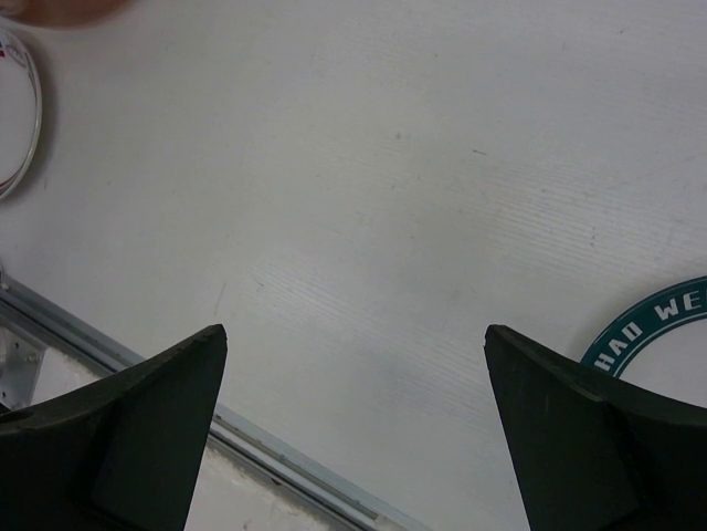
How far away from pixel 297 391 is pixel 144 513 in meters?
0.27

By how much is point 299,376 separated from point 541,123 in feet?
0.86

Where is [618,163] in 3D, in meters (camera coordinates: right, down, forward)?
(0.167, -0.068, 0.277)

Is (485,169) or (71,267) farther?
(71,267)

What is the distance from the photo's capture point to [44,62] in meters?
0.47

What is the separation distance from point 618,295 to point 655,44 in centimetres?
16.0

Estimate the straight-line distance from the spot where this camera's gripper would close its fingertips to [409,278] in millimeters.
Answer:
181

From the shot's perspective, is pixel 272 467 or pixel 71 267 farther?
pixel 71 267

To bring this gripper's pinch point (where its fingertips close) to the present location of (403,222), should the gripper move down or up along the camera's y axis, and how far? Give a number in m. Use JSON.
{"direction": "up", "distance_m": 0.057}

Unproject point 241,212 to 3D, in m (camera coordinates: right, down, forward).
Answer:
(-0.102, -0.048, 0.378)

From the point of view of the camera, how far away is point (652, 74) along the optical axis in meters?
0.27

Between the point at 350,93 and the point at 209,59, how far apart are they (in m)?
0.15

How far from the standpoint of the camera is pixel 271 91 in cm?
37.0

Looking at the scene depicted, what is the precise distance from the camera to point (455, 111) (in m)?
0.31

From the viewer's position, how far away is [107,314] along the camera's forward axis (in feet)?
1.42

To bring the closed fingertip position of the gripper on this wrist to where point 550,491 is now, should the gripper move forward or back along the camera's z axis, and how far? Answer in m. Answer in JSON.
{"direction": "back", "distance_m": 0.048}

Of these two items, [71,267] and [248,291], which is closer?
[248,291]

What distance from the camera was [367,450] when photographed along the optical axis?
0.33m

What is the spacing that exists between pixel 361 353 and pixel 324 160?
156 mm

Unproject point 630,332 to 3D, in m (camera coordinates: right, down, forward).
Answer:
(0.166, 0.039, 0.263)

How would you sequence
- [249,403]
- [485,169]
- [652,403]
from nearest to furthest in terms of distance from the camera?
[652,403] < [485,169] < [249,403]

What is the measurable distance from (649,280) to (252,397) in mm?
309

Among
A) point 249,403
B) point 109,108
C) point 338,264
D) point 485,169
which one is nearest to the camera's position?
point 485,169

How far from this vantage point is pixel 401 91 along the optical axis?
1.079ft

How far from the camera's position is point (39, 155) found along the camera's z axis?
473 mm

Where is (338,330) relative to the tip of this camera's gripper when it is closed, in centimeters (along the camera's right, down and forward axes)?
(-1.4, 2.5, 19.5)

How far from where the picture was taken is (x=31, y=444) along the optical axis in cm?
6.1
